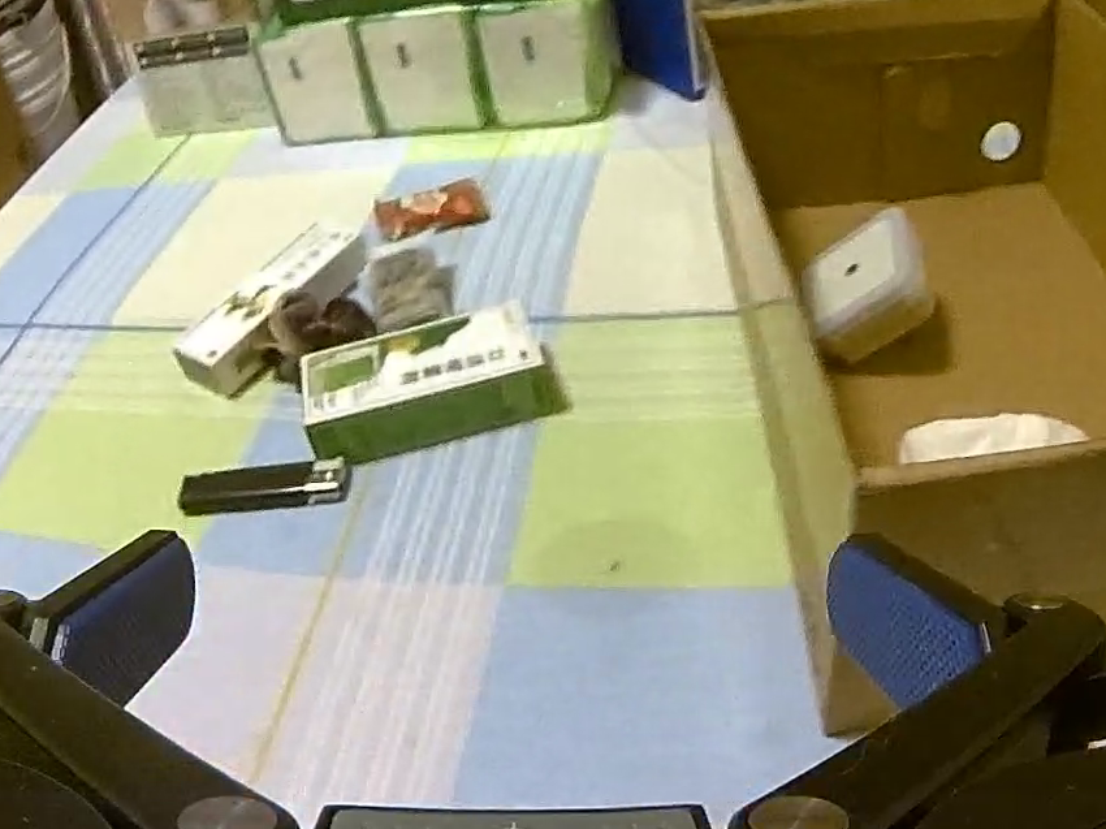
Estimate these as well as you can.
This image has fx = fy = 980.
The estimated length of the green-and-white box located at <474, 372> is 0.114 m.
